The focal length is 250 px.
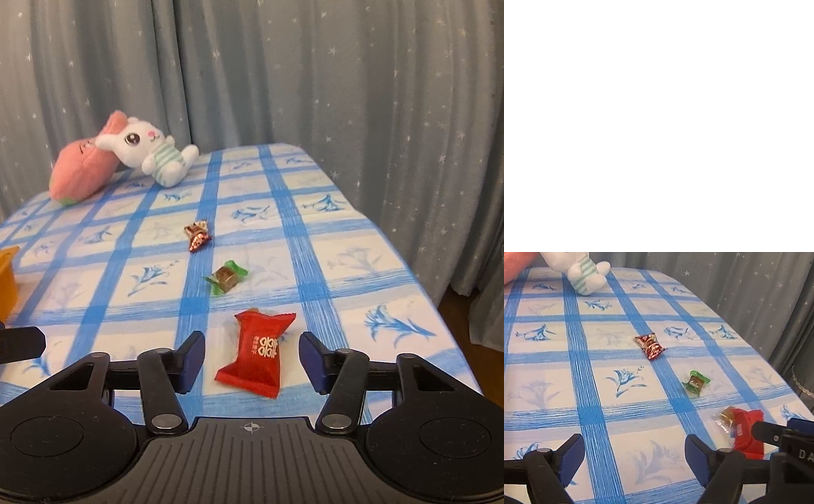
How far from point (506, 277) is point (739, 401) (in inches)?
19.70

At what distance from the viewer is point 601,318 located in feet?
1.42

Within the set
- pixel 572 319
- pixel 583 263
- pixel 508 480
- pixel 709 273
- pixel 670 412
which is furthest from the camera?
pixel 709 273

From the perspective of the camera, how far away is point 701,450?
0.11 metres

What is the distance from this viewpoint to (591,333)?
1.274 feet

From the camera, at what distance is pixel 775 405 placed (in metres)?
0.36

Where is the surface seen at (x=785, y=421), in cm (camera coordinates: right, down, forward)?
(19.0, 6.4, 33.5)

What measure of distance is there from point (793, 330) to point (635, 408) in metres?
1.24

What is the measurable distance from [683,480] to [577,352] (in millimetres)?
227

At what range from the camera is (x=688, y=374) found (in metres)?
0.37

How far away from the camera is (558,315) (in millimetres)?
412

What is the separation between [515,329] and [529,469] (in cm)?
34.9

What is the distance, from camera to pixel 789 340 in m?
1.26

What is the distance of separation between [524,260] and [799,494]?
21.98 inches

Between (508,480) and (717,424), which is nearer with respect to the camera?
(508,480)

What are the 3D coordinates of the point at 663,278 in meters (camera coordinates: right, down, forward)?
(0.018, -0.293, 0.701)

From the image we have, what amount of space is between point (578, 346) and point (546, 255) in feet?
0.71

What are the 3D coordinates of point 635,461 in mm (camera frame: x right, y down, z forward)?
(-22, 83, 238)

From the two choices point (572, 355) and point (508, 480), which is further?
point (572, 355)

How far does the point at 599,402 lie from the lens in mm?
287

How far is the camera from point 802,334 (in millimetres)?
1254

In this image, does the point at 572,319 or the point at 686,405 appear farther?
the point at 572,319

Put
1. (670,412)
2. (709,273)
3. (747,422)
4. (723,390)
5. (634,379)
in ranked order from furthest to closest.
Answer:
(709,273)
(723,390)
(634,379)
(670,412)
(747,422)
